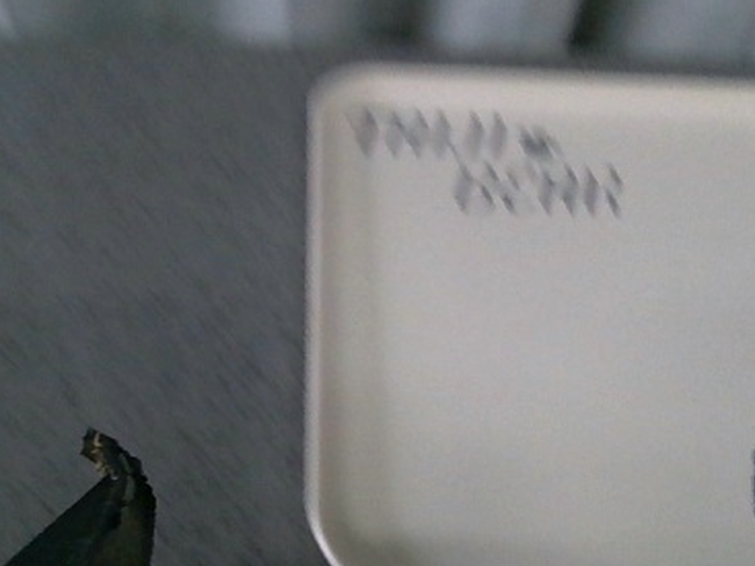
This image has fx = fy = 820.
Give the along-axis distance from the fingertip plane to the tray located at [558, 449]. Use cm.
15 centimeters

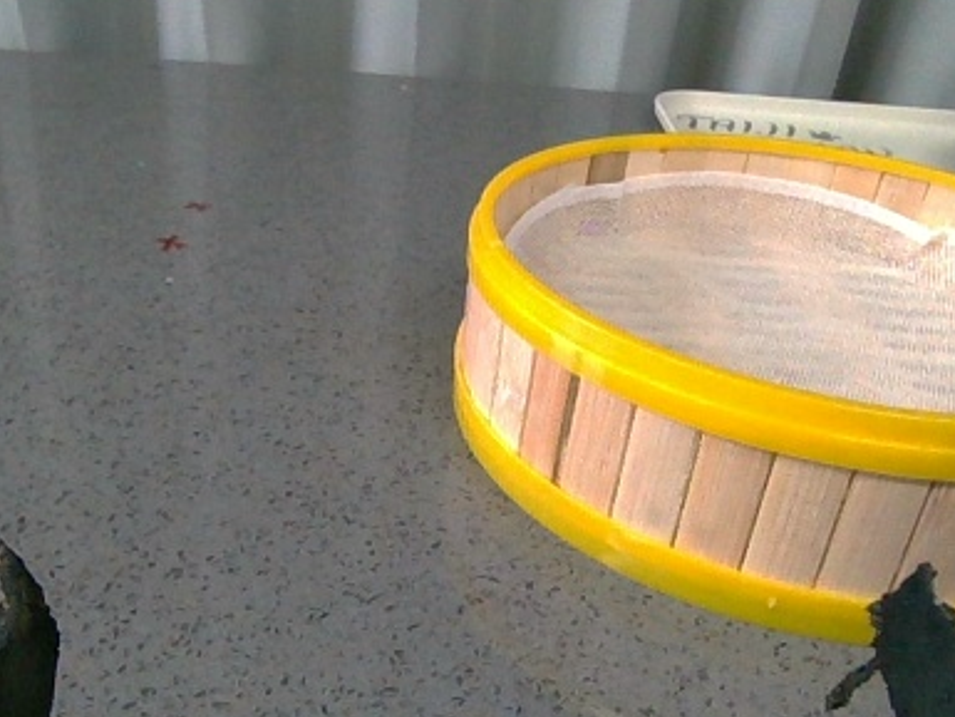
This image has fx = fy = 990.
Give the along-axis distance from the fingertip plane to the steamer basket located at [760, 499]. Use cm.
12 centimeters

